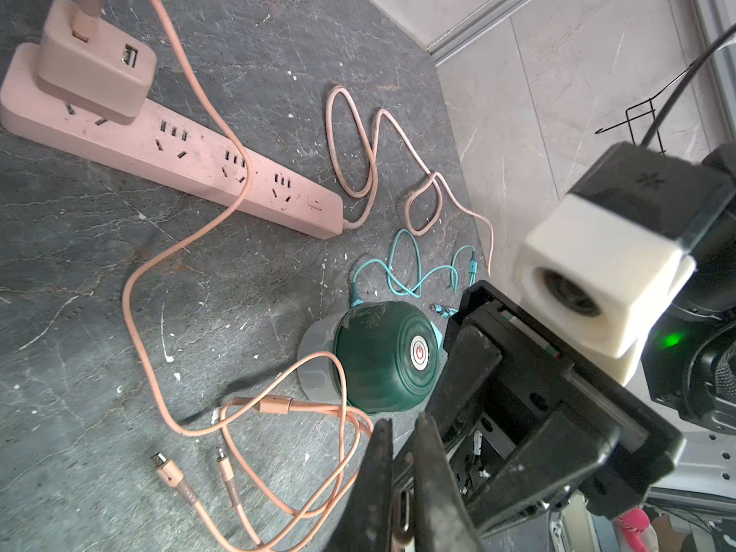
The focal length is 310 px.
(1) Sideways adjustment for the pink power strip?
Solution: Left: 16.3 cm.
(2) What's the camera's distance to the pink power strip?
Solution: 21.0 cm.
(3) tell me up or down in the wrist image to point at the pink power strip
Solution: Up.
